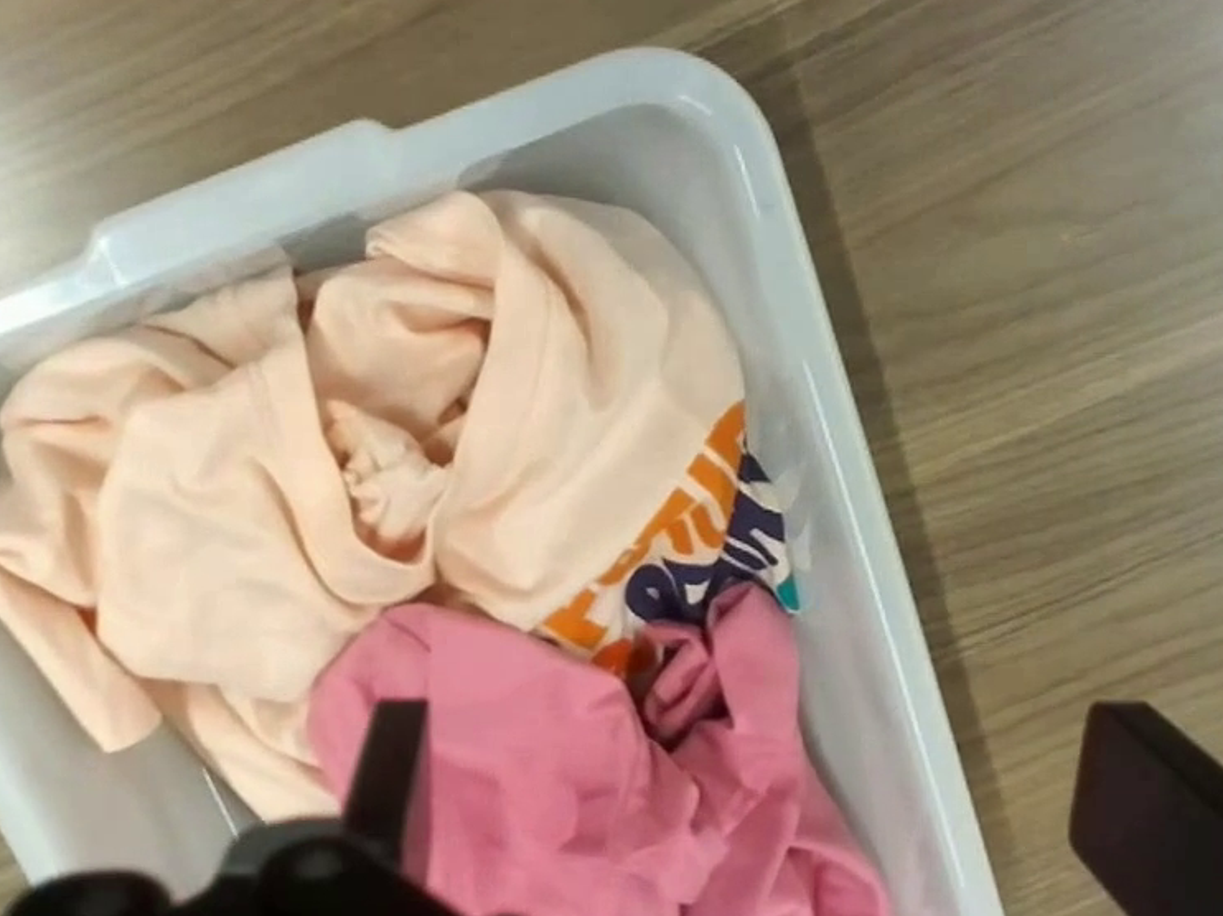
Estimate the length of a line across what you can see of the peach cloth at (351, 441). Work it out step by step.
Physical size ~ 22.1 cm
Opposite edges: (61, 696), (616, 210)
Size in the image = sqrt((616 - 61)**2 + (696 - 210)**2) = 738 px
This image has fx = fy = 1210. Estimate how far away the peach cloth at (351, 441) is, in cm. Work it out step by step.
Depth = focal length * physical size / size in the image = 1210 * 22.1 / 738 = 36.2 cm
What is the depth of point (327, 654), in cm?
38.9
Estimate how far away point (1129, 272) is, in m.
0.429
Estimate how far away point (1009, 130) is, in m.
0.414
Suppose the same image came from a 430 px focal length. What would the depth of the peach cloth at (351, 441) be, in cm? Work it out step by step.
Depth = focal length * physical size / size in the image = 430 * 22.1 / 738 = 12.9 cm
